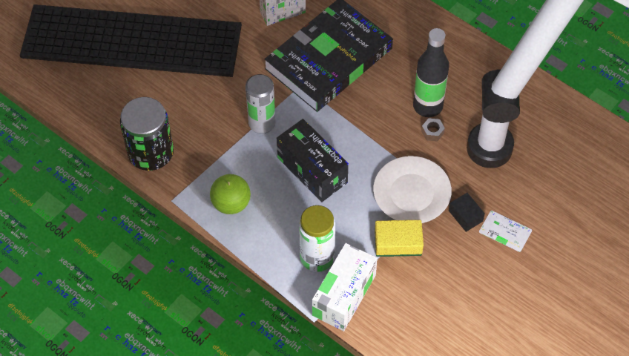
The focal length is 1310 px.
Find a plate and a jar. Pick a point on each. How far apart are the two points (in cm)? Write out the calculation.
Plate: pixel (412, 189), depth ≈ 249.9 cm
Jar: pixel (146, 133), depth ≈ 241.5 cm
Difference in the image plane ≈ 50.6 cm
Depth difference = 249.9 - 241.5 = 8.4 cm
Total distance = sqrt(difference in the image plane^2 + depth difference^2) = sqrt(50.6^2 + 8.4^2) = 51.3 cm
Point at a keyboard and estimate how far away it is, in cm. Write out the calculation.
Position in the image: (131, 40)
Opposite edges: (26, 31), (236, 49)
Span in the image = sqrt((236 - 26)^2 + (49 - 31)^2) = 211 px
Actual span ≈ 43.2 cm
Depth = focal length * actual span / span in the image = 1310 * 43.2 / 211 = 268.2 cm
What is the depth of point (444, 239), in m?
2.450
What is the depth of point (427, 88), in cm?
250.3
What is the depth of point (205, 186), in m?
2.508
